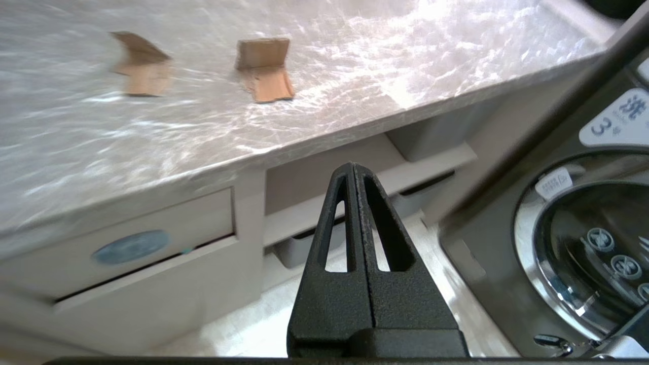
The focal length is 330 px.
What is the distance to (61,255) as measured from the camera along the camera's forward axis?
41.0 centimetres

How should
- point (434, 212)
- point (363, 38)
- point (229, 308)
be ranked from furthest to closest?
1. point (434, 212)
2. point (229, 308)
3. point (363, 38)

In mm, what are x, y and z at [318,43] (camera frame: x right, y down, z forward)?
(-9, -225, 515)

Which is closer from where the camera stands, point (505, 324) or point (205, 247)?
point (205, 247)

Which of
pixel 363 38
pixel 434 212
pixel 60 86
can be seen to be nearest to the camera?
pixel 60 86

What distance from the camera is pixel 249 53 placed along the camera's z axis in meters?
0.420

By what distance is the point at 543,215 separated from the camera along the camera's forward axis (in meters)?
0.905

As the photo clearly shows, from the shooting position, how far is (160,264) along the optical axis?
0.588m

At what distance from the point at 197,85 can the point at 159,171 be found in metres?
0.138

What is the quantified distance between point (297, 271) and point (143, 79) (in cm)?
88.2

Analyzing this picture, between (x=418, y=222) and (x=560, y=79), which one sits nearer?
(x=560, y=79)

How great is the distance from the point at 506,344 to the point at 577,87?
0.919 m

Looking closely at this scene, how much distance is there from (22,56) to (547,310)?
1.311 m

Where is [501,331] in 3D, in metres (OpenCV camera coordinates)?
(0.649, 0.528, 1.198)

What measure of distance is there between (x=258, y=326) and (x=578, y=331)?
94.8 cm

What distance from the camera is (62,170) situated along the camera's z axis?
322mm

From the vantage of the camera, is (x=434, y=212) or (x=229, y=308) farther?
(x=434, y=212)

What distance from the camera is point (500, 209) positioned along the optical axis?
1.024 m

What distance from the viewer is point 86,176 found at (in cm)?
32.4

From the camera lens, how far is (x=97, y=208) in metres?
0.317

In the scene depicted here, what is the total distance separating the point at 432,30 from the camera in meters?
0.597

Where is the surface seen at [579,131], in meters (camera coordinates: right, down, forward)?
(0.590, -0.130, 0.754)

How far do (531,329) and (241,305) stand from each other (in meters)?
0.951
